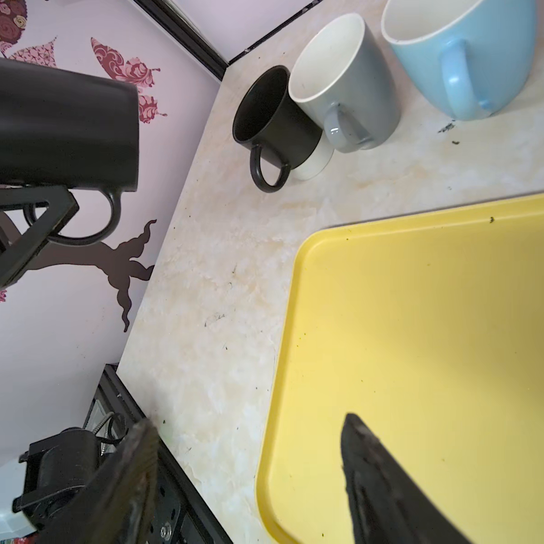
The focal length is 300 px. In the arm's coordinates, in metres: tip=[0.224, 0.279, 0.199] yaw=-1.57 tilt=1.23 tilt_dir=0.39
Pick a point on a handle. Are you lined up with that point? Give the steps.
Handle: pixel (469, 110)
Going straight down, the gripper lands at: (457, 461)
Offset right in the picture ≈ 0.093 m
Offset up in the picture ≈ 0.174 m
Picture right, in the arm's axes = (cos(yaw), sin(yaw)) = (cos(-1.57), sin(-1.57)) = (0.001, -1.000)
Picture up, in the arm's axes = (-sin(yaw), cos(yaw)) = (1.000, 0.001)
Move = offset right · picture right + offset up · picture up = 0.093 · (0.001, -1.000) + 0.174 · (1.000, 0.001) = (0.174, -0.093) m
New position = tip + move = (0.224, 0.279) + (0.174, -0.093) = (0.398, 0.186) m
Distance to move = √(0.174² + (-0.093)²) = 0.197 m
Lined up (within 0.02 m)? 0.197 ≥ 0.02, so no
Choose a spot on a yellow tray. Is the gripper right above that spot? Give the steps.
Yellow tray: pixel (496, 325)
Going straight down, the gripper lands at: (457, 461)
Offset right in the picture ≈ 0.050 m
Offset up in the picture ≈ 0.072 m
Picture right, in the arm's axes = (cos(yaw), sin(yaw)) = (cos(-1.57), sin(-1.57)) = (0.001, -1.000)
Picture up, in the arm's axes = (-sin(yaw), cos(yaw)) = (1.000, 0.001)
Move = offset right · picture right + offset up · picture up = 0.050 · (0.001, -1.000) + 0.072 · (1.000, 0.001) = (0.072, -0.050) m
New position = tip + move = (0.224, 0.279) + (0.072, -0.050) = (0.296, 0.229) m
Distance to move = √(0.072² + (-0.050)²) = 0.088 m
Lined up (within 0.02 m)? 0.088 ≥ 0.02, so no
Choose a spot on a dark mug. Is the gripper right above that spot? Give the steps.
Dark mug: pixel (273, 127)
Going straight down, the gripper lands at: (457, 461)
Offset right in the picture ≈ -0.046 m
Offset up in the picture ≈ 0.278 m
Picture right, in the arm's axes = (cos(yaw), sin(yaw)) = (cos(-1.57), sin(-1.57)) = (0.001, -1.000)
Picture up, in the arm's axes = (-sin(yaw), cos(yaw)) = (1.000, 0.001)
Move = offset right · picture right + offset up · picture up = -0.046 · (0.001, -1.000) + 0.278 · (1.000, 0.001) = (0.278, 0.046) m
New position = tip + move = (0.224, 0.279) + (0.278, 0.046) = (0.502, 0.325) m
Distance to move = √(0.278² + 0.046²) = 0.282 m
Lined up (within 0.02 m)? 0.282 ≥ 0.02, so no
